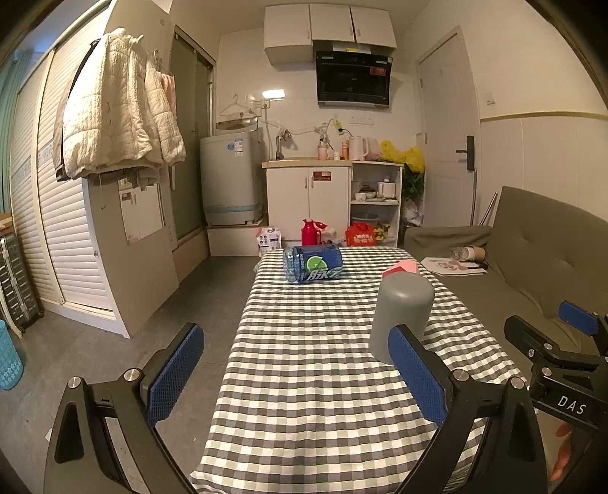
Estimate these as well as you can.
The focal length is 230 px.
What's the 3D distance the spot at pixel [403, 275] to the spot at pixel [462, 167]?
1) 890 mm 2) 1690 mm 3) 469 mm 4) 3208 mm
2

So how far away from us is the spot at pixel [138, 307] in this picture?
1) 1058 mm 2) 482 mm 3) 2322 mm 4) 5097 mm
1

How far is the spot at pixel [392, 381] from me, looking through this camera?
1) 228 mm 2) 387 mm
1

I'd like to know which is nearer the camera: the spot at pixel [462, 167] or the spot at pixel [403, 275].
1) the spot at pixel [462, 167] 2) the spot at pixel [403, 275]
2

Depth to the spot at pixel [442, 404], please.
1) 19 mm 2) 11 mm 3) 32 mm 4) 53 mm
4

